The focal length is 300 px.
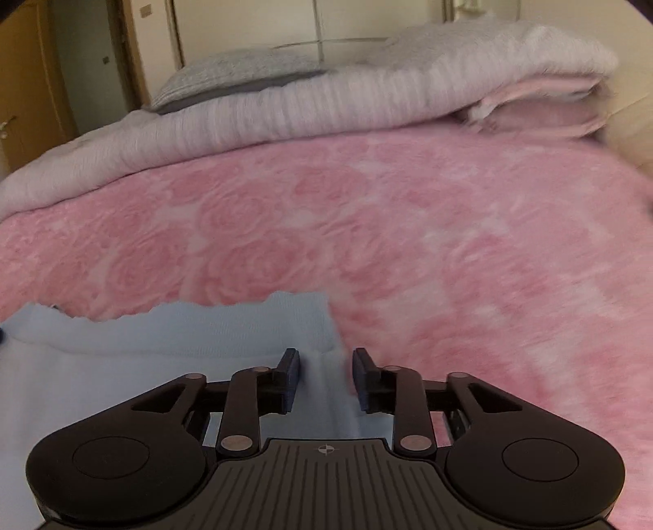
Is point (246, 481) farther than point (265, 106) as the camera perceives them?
No

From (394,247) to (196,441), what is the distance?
237 millimetres

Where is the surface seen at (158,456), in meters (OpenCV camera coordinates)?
(-0.033, 0.034, 0.049)

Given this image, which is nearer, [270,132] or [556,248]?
[556,248]

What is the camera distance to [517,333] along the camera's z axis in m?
0.178

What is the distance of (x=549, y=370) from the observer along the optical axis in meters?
0.151

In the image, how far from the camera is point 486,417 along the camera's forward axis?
6.2 cm

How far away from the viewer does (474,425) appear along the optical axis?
6.1 cm

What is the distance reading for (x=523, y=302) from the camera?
0.645ft

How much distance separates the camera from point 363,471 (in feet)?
0.165

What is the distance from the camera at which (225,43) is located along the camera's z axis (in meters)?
1.519

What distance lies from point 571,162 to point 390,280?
1.845ft

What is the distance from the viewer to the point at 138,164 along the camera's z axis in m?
0.540

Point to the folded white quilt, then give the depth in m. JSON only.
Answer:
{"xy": [327, 106], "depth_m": 0.513}

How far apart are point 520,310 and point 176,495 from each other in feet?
0.752

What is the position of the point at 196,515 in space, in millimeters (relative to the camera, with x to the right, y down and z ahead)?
(-21, 37, 37)

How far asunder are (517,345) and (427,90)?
538mm

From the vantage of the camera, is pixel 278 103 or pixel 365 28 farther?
pixel 365 28
